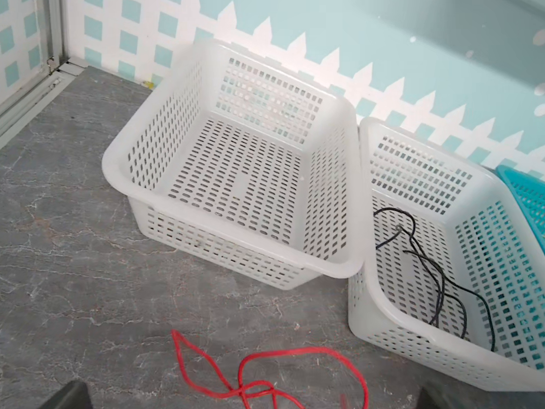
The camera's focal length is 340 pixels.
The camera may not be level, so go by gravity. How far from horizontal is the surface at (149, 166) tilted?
75 degrees
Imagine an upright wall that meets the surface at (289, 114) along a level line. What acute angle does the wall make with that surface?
12 degrees
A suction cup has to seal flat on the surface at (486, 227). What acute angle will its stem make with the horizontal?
14 degrees
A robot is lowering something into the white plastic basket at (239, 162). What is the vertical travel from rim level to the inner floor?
0.101 metres
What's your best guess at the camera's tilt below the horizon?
41 degrees
